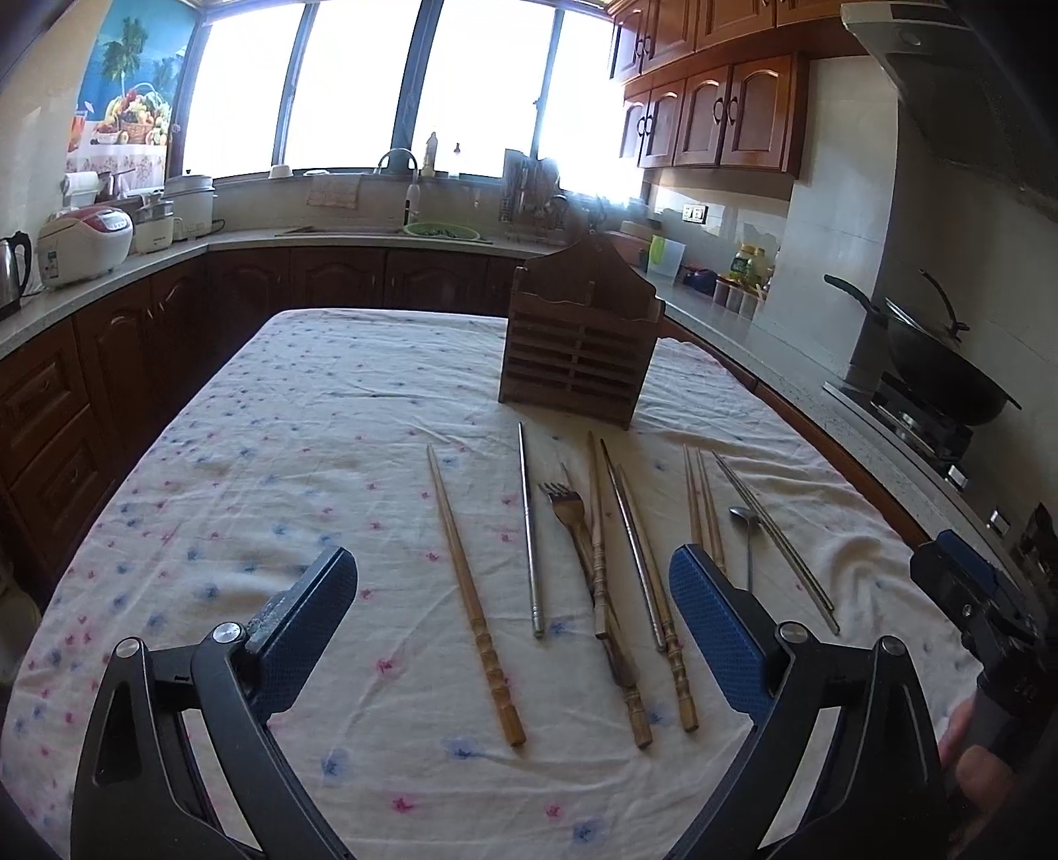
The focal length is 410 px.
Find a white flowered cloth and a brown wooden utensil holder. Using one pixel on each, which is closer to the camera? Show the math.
White flowered cloth: pixel (299, 452), depth ≈ 29.1 cm
Brown wooden utensil holder: pixel (586, 317), depth ≈ 36.6 cm
Depths: 29.1 < 36.6
Closer: white flowered cloth
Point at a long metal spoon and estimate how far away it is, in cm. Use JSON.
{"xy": [744, 515], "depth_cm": 30.4}
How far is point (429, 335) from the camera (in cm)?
55.4
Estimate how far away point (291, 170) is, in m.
1.471
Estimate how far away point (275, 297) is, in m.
1.228
